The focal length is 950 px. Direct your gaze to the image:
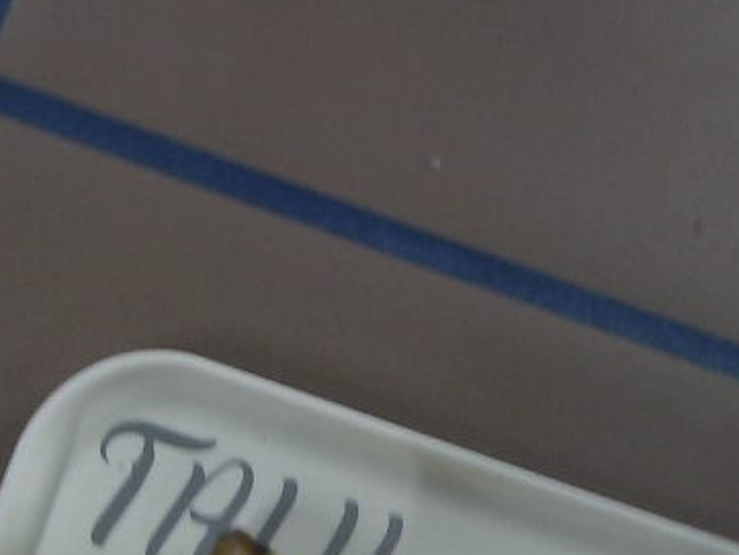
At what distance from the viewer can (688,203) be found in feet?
0.909

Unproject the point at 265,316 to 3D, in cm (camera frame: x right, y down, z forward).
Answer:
(-2.7, 1.0, 24.7)

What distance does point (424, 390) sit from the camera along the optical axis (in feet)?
0.827

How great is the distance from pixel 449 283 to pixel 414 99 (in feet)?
0.173

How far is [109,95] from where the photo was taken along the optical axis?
0.815ft

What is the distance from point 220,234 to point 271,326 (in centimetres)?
2.8

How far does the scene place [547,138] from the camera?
0.272 m

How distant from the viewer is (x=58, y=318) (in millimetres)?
236

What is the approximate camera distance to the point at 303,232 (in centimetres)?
25.3

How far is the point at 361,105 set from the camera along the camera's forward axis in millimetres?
262

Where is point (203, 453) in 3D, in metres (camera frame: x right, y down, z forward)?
(-0.041, 0.044, 0.235)

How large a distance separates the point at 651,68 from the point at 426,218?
83 millimetres

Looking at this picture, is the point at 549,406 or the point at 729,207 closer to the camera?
the point at 549,406

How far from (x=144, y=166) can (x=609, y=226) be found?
0.424 feet

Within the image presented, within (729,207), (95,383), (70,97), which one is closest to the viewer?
(95,383)

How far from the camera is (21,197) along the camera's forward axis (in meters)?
0.239

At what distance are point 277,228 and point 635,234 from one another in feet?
0.331

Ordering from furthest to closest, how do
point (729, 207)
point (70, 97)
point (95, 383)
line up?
point (729, 207), point (70, 97), point (95, 383)

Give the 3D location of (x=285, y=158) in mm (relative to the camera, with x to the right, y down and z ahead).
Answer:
(-23, -32, 255)

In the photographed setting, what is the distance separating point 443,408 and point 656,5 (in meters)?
0.137

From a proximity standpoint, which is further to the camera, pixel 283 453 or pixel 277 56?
pixel 277 56

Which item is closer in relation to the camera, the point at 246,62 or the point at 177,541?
the point at 177,541

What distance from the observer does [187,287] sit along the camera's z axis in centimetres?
24.4
